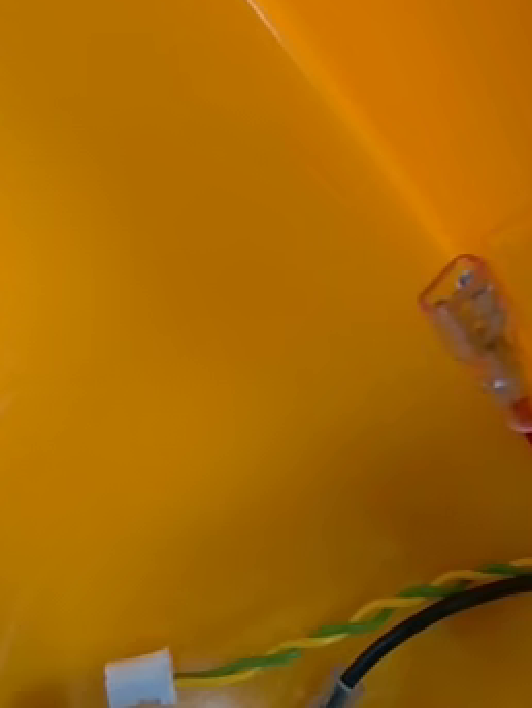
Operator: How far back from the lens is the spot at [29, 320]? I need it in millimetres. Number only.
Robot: 90
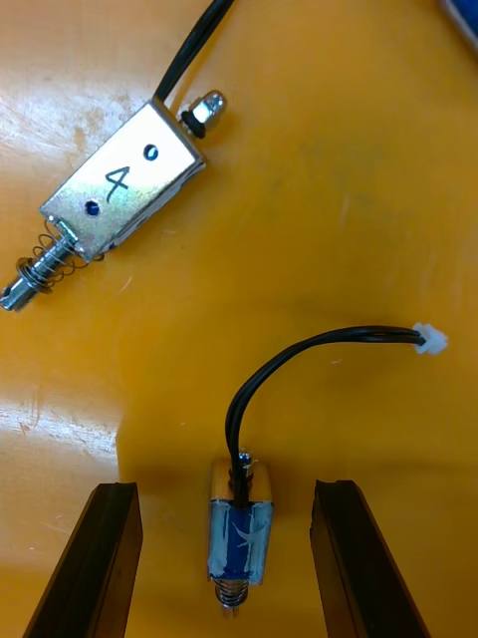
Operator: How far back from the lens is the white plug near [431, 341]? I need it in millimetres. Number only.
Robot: 96
